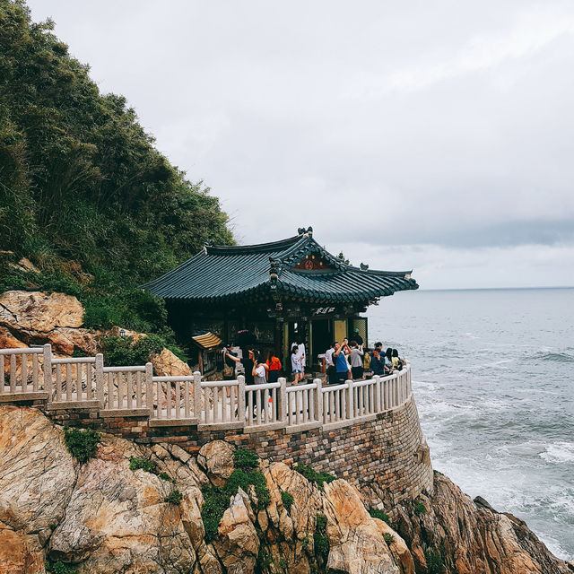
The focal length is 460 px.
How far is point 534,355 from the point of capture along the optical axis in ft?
220

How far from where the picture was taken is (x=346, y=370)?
14.9m

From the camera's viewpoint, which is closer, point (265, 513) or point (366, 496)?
point (265, 513)

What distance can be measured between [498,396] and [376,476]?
34099 mm

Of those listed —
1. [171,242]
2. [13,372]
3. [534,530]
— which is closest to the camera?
[13,372]

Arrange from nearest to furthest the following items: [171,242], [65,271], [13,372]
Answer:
[13,372], [65,271], [171,242]

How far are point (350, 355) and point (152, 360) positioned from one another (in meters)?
6.87

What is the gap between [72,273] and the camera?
17984mm

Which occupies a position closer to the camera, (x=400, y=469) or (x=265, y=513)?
(x=265, y=513)

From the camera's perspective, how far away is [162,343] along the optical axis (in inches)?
572

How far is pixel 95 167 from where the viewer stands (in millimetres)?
20250

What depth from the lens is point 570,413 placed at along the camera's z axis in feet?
121

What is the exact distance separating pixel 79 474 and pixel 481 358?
213ft

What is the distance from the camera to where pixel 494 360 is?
63.3m

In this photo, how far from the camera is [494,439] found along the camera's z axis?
102 ft

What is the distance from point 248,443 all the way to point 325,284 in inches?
293

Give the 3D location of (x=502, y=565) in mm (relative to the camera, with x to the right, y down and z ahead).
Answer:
(6848, 8841, 14531)

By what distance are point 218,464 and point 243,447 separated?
78 centimetres

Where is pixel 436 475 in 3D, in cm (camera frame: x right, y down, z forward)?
(565, 715, 1733)

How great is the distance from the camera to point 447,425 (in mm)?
34125

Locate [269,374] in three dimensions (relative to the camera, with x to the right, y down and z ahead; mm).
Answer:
(-524, 2622, 13727)

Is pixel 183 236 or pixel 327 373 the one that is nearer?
pixel 327 373

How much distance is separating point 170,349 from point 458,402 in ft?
107
